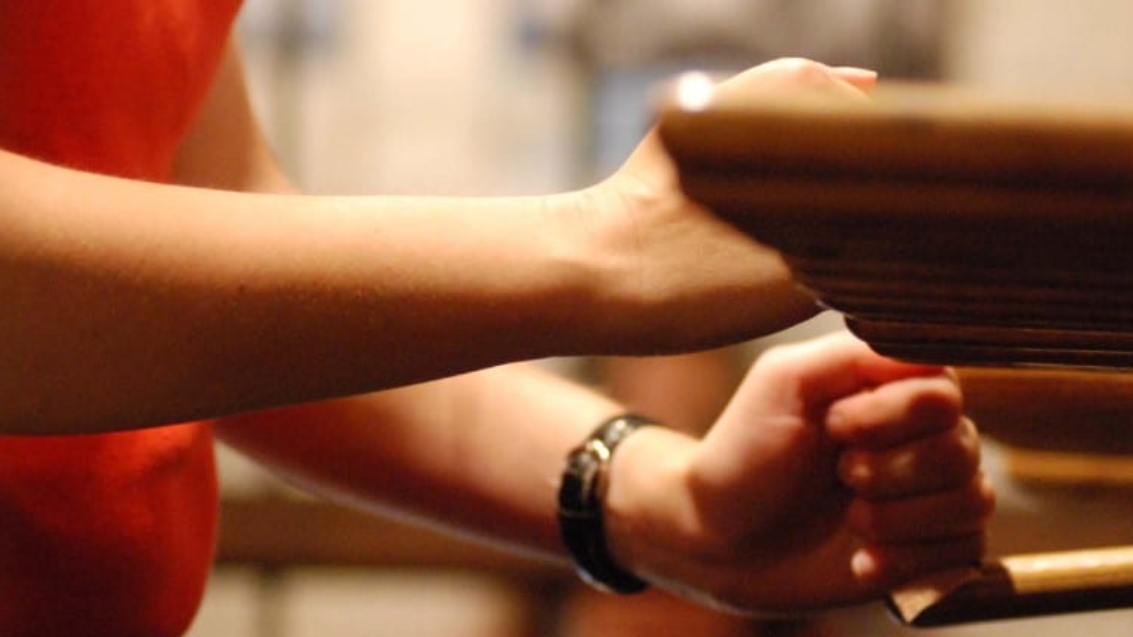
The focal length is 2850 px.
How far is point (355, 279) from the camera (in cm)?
76.6
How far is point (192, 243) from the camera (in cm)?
76.0
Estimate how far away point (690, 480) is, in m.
0.940
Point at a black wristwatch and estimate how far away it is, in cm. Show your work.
Position in the image: (594, 506)
Opposite edges: (593, 585), (600, 425)
Span in pixels = √((600 - 593)² + (585 - 425)²) = 160 px
True span ≈ 5.5 cm
Depth = focal length · true span / span in pixels = 2850 · 5.5 / 160 = 98.0 cm
